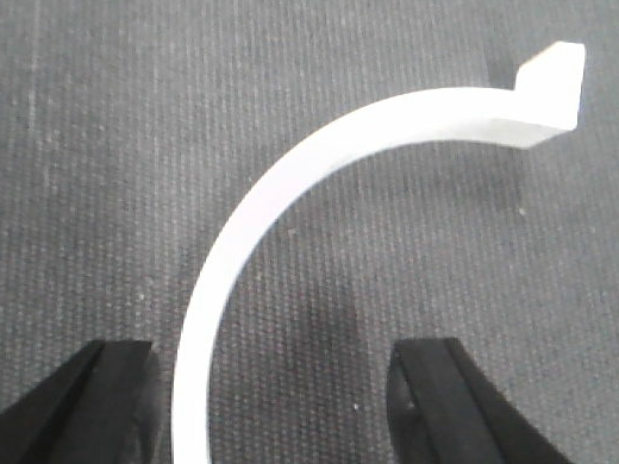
Tell me how far into the scene pixel <563, 344> sits, measured from the camera.
I'd estimate 168 millimetres.

What's the range from the camera to pixel <333, 306>?
Maybe 158 millimetres.

In this picture, how far from the camera is pixel <591, 229>?
Around 179 millimetres.

From this vantage point, how far off is pixel <88, 232>?
Approximately 150 millimetres.

what is distance of pixel <496, 112> to the camera
Roughly 155 millimetres from the viewpoint.

